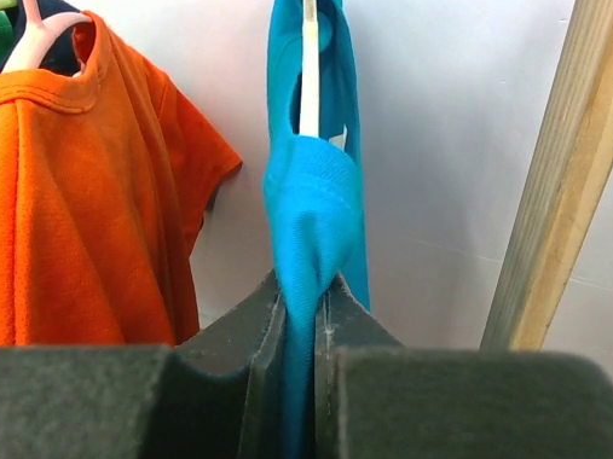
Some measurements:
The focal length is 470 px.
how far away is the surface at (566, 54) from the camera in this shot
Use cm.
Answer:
18.4
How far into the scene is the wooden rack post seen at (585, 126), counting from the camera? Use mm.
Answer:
166
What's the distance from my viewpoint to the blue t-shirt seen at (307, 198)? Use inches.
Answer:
4.6
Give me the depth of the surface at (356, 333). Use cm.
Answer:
8.7
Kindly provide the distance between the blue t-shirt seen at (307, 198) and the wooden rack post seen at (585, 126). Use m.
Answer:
0.117
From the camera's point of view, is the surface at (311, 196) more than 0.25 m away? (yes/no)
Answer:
no
